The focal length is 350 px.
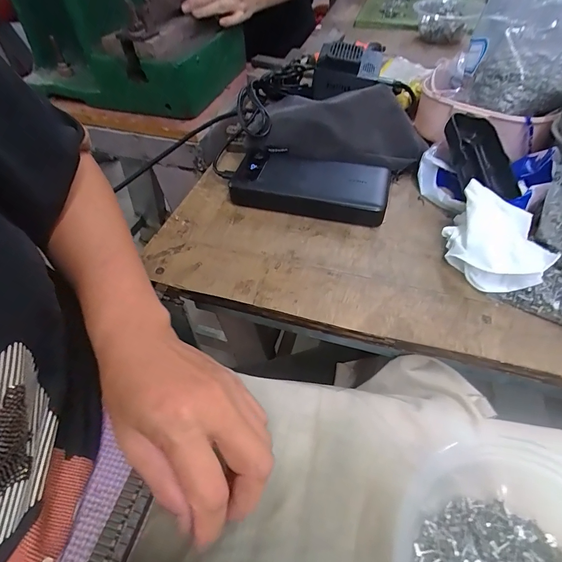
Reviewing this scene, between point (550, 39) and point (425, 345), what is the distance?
0.327m

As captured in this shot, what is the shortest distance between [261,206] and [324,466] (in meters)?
0.243

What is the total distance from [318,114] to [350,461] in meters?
0.335

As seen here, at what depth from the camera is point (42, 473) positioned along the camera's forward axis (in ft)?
0.669

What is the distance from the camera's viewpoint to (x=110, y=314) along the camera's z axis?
0.222 m

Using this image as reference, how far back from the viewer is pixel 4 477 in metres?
0.198

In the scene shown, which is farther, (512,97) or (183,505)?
(512,97)

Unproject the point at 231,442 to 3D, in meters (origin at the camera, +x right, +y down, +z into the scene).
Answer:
(-0.025, 0.083, 0.182)

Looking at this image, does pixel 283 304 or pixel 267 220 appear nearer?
pixel 283 304

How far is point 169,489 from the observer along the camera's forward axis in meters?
0.190

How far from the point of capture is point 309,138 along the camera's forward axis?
1.247ft

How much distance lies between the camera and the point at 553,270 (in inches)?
10.40

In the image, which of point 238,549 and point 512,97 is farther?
point 512,97

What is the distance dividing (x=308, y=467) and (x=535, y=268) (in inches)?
8.43

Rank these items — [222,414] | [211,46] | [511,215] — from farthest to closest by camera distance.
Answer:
[211,46]
[511,215]
[222,414]

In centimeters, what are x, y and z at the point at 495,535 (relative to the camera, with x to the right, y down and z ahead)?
(12.3, 14.6, 20.3)

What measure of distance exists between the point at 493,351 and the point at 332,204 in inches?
7.14

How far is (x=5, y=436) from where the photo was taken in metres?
0.186

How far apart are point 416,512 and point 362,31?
88.4 cm

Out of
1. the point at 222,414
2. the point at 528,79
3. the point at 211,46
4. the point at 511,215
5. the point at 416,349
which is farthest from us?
the point at 211,46

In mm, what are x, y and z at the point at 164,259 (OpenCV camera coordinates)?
(-106, -20, 323)

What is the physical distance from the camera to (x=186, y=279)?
30.3cm

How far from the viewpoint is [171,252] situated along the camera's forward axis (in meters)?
0.328
